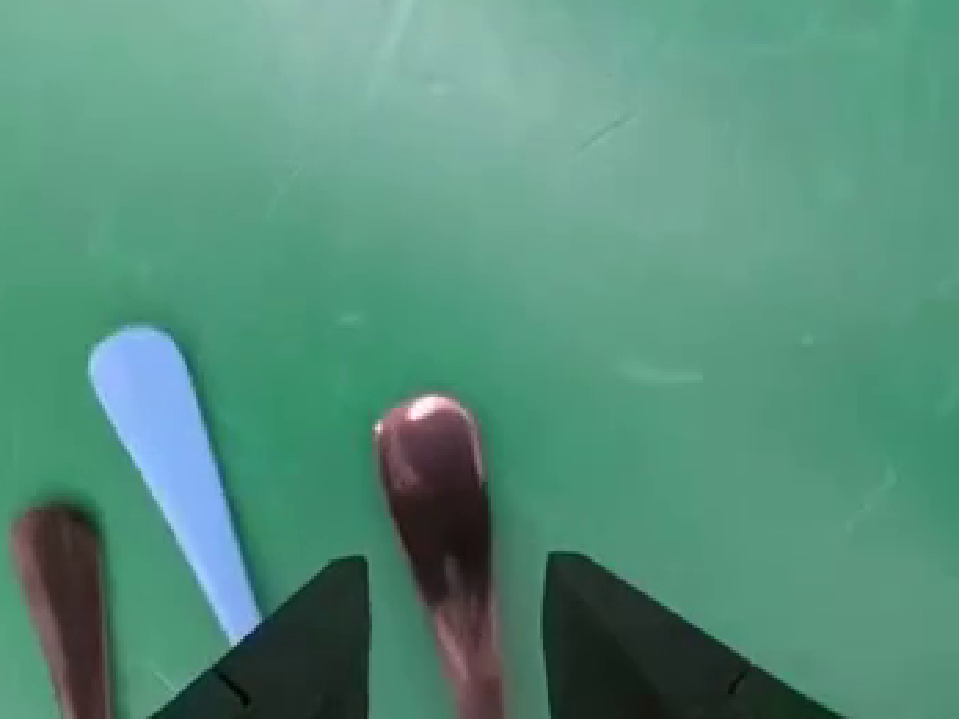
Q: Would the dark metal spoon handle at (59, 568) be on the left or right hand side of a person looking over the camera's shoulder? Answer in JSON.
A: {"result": "left"}
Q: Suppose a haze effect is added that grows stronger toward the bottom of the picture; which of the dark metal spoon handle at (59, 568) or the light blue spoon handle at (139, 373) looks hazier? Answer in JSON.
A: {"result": "the dark metal spoon handle"}
